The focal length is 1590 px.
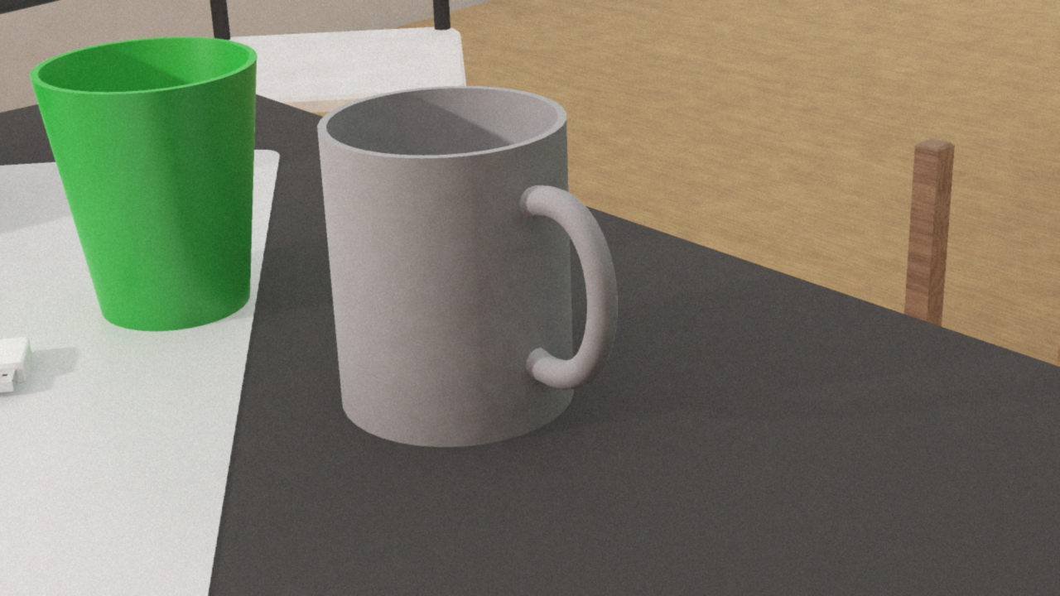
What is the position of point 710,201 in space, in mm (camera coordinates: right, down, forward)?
(369, -198, 3249)

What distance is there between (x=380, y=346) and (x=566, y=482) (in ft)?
0.258

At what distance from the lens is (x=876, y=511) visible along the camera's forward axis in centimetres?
49.7

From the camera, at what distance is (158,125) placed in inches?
23.61

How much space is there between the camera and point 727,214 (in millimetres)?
3174

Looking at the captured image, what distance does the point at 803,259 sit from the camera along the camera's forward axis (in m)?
2.940

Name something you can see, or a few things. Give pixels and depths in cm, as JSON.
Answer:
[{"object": "mug", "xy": [459, 264], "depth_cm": 52.0}]

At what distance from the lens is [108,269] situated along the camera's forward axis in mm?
635

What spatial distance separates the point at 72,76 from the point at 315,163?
205 mm

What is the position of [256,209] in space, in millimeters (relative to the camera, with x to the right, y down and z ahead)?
(-134, -43, 775)

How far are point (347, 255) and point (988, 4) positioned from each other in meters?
4.559

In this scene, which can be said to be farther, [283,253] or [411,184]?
[283,253]

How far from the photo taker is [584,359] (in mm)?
521

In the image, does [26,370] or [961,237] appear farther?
[961,237]

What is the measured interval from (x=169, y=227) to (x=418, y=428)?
0.147 meters

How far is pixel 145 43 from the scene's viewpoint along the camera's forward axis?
0.669 metres

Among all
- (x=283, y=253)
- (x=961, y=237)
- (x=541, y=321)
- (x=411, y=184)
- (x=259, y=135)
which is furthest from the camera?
(x=961, y=237)

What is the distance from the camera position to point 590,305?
51.0 centimetres
